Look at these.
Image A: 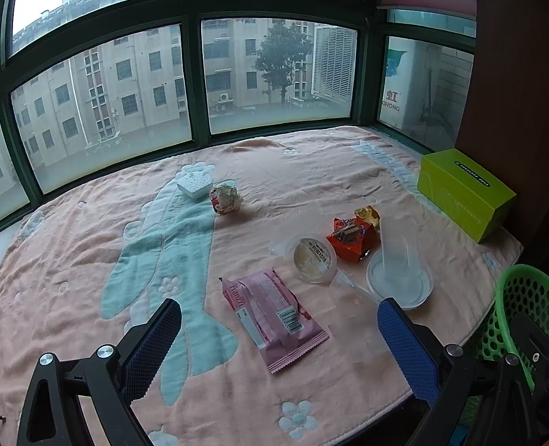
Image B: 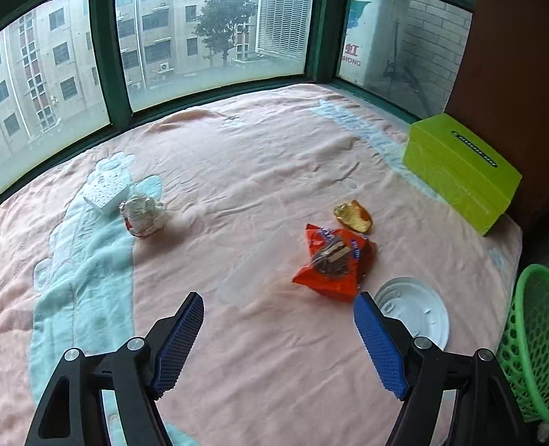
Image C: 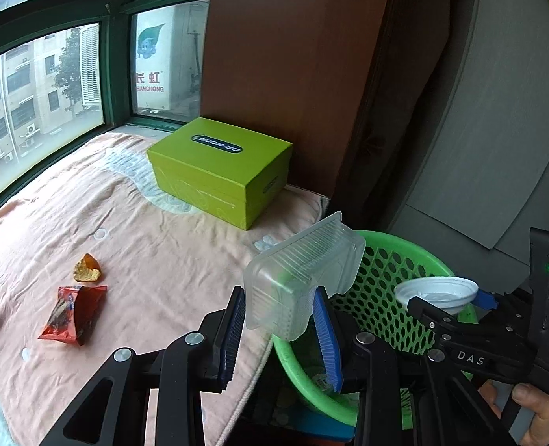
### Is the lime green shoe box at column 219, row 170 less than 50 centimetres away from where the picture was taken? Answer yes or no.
Yes.

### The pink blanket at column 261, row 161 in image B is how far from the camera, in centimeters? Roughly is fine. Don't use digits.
Thirty-seven centimetres.

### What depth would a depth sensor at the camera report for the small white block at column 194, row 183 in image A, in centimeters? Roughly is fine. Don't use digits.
Forty-seven centimetres.

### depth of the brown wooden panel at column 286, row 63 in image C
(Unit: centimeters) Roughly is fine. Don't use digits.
Thirty-three centimetres.

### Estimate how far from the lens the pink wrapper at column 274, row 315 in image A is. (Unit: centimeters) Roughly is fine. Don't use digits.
Twenty-six centimetres.

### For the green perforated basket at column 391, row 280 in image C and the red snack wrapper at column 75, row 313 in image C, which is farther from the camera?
The green perforated basket.

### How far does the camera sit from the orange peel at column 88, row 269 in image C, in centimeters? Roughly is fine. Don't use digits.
Twenty-five centimetres.

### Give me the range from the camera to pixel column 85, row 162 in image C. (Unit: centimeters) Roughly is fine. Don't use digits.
Forty-seven centimetres.

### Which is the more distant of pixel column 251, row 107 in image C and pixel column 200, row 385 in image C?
Pixel column 251, row 107 in image C.

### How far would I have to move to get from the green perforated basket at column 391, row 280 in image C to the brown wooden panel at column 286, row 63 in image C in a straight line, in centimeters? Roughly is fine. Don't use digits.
Thirty-nine centimetres.

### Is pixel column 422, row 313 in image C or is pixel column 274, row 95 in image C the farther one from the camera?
Pixel column 274, row 95 in image C.

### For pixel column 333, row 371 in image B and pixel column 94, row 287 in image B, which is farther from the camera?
Pixel column 94, row 287 in image B.

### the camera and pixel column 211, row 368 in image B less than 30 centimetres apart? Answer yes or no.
Yes.

